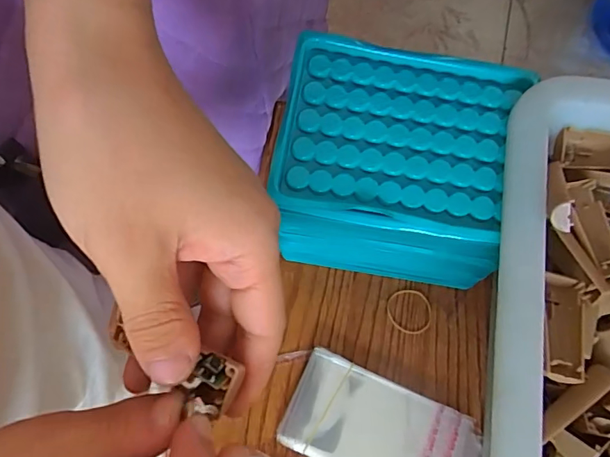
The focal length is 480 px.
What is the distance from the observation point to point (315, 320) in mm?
330

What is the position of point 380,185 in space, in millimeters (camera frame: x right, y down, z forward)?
(37, -21, 235)

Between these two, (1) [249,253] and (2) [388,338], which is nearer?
(1) [249,253]

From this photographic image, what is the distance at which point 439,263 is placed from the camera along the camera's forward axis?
0.28 metres

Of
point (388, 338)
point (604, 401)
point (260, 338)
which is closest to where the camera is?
point (260, 338)

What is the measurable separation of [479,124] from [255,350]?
163 millimetres

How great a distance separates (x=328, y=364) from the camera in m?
0.31

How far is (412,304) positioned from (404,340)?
0.083ft

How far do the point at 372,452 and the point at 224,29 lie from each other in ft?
0.87

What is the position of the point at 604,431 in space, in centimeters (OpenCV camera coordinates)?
(13.9, 9.5, 22.3)

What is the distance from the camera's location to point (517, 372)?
201 millimetres

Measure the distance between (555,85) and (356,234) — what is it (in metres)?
0.12

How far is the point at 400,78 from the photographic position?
9.72 inches

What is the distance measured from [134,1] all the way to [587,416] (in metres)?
0.25

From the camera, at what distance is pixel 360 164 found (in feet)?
0.78

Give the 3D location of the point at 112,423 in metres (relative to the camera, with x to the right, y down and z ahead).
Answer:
(-0.060, 0.061, 0.149)

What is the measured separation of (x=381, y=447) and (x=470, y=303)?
112mm

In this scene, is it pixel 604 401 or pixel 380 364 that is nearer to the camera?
pixel 604 401

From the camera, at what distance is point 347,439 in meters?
0.30

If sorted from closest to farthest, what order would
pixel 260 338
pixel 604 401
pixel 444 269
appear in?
pixel 260 338 → pixel 604 401 → pixel 444 269

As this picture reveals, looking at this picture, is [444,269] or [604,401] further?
[444,269]

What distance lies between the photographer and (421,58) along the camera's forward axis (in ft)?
0.82

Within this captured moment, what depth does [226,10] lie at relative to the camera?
0.25 meters
